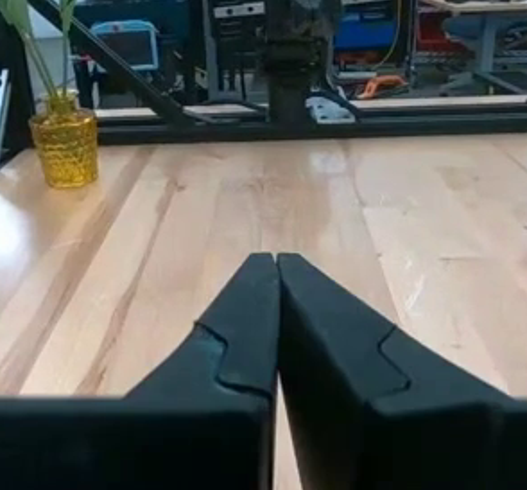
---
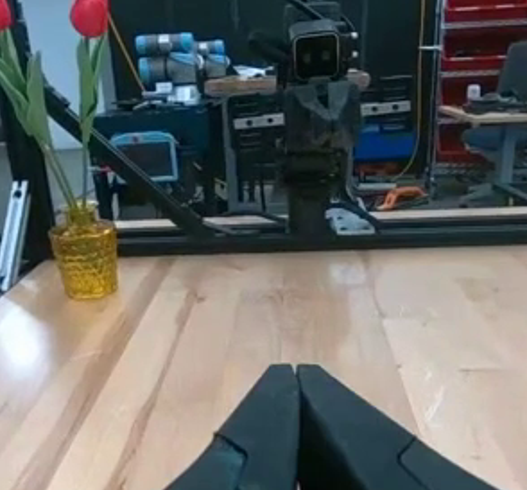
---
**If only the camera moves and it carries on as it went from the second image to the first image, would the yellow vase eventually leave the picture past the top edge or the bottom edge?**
the top edge

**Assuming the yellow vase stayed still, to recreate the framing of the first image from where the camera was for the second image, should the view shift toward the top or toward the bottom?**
toward the bottom

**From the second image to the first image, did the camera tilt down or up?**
down

